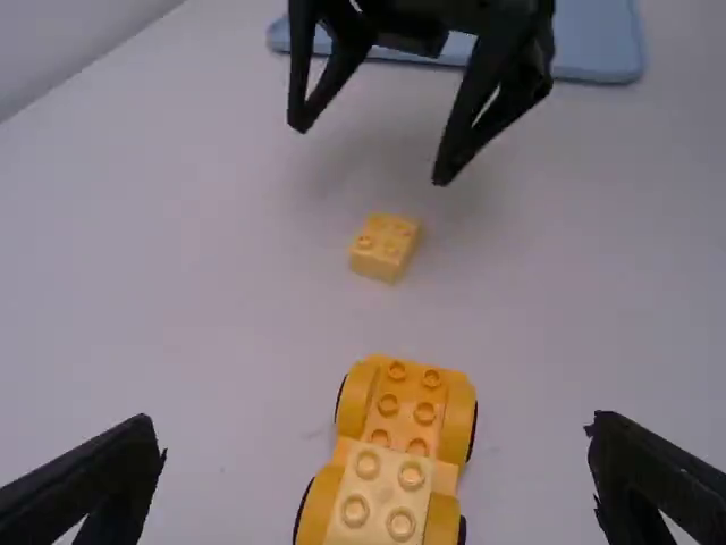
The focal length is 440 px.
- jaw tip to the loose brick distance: 17cm
